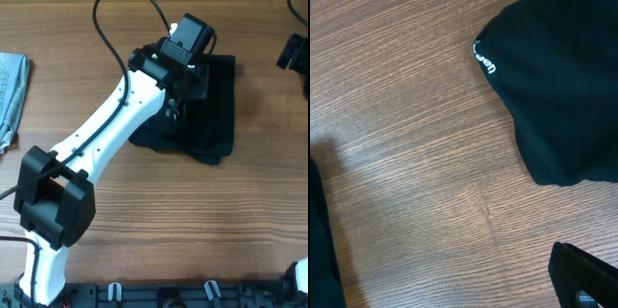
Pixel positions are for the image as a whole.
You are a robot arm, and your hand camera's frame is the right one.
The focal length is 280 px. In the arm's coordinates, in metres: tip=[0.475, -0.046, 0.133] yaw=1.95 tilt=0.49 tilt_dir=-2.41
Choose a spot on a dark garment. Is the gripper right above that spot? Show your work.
Dark garment: at (588, 85)
Going straight down, the gripper lands at: (454, 199)
Error right in the picture ≈ 0.096 m
Error up in the picture ≈ 0.085 m
Picture right, in the arm's axes = (cos(yaw), sin(yaw)) = (cos(1.95), sin(1.95)) = (-0.370, 0.929)
Picture up, in the arm's axes = (-sin(yaw), cos(yaw)) = (-0.929, -0.370)
Move = error right × picture right + error up × picture up = 0.096 × (-0.370, 0.929) + 0.085 × (-0.929, -0.370) = (-0.114, 0.058) m
Target = tip + move = (0.475, -0.046) + (-0.114, 0.058) = (0.361, 0.012) m
Length of the move = √((-0.114)² + 0.058²) = 0.128 m
Lined up (within 0.02 m)? 0.128 ≥ 0.02, so no
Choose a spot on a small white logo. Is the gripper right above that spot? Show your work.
Small white logo: at (484, 60)
Going straight down, the gripper lands at: (454, 199)
Error right in the picture ≈ 0.025 m
Error up in the picture ≈ 0.108 m
Picture right, in the arm's axes = (cos(yaw), sin(yaw)) = (cos(1.95), sin(1.95)) = (-0.370, 0.929)
Picture up, in the arm's axes = (-sin(yaw), cos(yaw)) = (-0.929, -0.370)
Move = error right × picture right + error up × picture up = 0.025 × (-0.370, 0.929) + 0.108 × (-0.929, -0.370) = (-0.110, -0.017) m
Target = tip + move = (0.475, -0.046) + (-0.110, -0.017) = (0.365, -0.063) m
Length of the move = √((-0.110)² + (-0.017)²) = 0.111 m
Lined up (within 0.02 m)? 0.111 ≥ 0.02, so no
